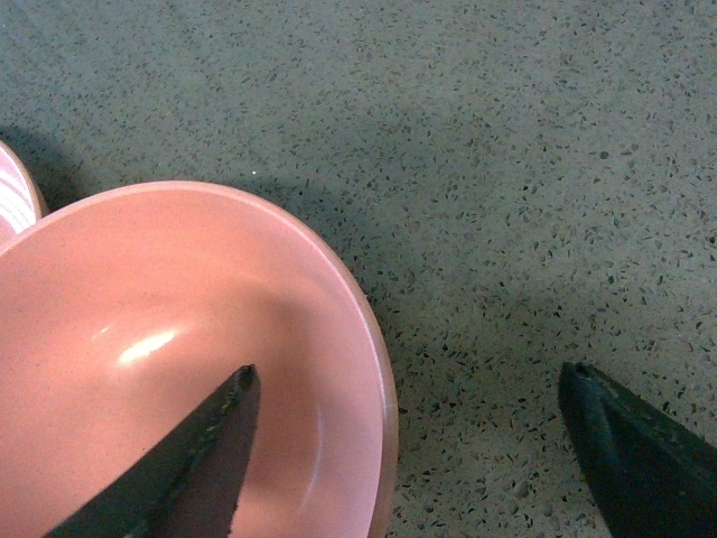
1. The plate seen at (12, 191): how do the jaws need to move on all three axes to get there?
a. right by 156mm / up by 6mm / forward by 104mm b. left by 156mm / up by 6mm / forward by 104mm
b. left by 156mm / up by 6mm / forward by 104mm
2. Quick one: fingertip distance to the deep pink bowl seen at (136, 325)?
a. 47mm b. 103mm
b. 103mm
